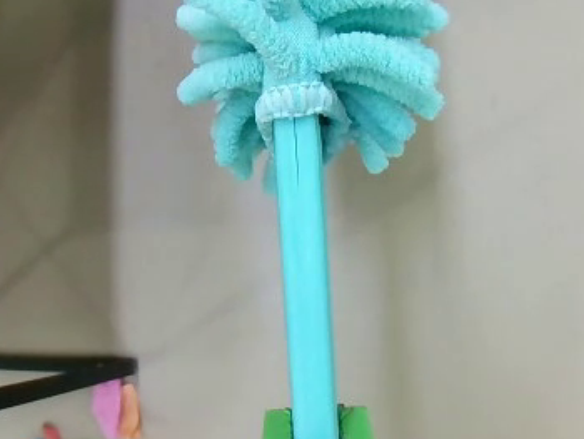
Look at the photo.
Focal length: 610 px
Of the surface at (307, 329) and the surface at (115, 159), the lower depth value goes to the surface at (307, 329).
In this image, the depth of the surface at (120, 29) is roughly 16 inches.
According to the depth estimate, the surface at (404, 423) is 13 inches from the camera.
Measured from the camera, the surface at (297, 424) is 5 inches away.
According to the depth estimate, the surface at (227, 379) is 15 inches from the camera.
